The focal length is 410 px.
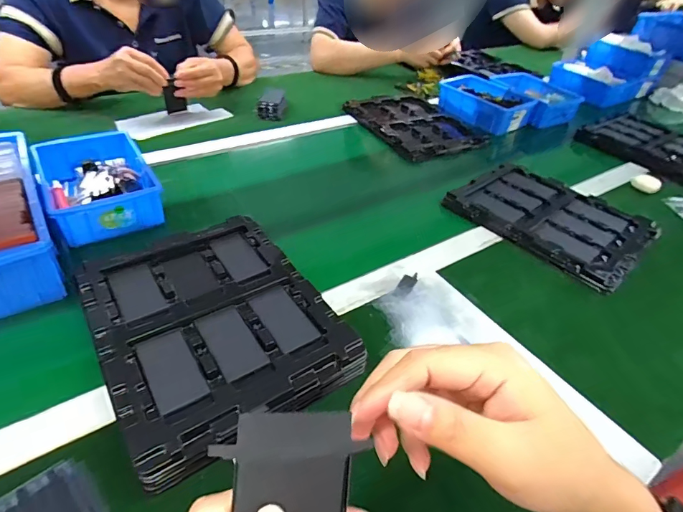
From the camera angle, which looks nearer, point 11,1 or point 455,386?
point 455,386

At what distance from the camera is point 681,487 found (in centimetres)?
87.7

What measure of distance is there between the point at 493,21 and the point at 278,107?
120.5 centimetres

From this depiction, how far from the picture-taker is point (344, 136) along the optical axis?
0.863 m

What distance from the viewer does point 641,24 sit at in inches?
43.96

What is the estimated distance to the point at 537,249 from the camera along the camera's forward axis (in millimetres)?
600

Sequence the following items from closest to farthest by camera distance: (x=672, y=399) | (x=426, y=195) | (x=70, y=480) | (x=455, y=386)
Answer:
1. (x=455, y=386)
2. (x=70, y=480)
3. (x=672, y=399)
4. (x=426, y=195)

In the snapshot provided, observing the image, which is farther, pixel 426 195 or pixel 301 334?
pixel 426 195

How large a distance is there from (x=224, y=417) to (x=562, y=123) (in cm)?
100.4

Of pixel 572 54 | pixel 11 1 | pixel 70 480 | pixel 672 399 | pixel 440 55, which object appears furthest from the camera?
pixel 572 54

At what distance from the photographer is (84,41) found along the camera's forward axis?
0.888m

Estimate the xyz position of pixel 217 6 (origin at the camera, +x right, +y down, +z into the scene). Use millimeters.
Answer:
(-309, -619, 1020)

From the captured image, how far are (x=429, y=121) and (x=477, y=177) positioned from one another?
26.3 centimetres

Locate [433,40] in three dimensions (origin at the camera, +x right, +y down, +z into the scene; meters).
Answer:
(0.333, -0.779, 1.484)

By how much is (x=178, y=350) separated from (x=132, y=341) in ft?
0.149

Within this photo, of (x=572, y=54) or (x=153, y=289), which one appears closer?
(x=153, y=289)

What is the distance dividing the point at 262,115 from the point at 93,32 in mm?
416

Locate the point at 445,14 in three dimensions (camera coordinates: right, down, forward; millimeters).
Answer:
(360, -832, 1416)

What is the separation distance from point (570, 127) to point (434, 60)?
0.396 metres

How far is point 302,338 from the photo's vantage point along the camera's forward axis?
41.6cm

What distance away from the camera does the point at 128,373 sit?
14.60 inches

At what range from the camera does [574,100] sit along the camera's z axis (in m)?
0.959

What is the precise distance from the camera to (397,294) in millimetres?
514
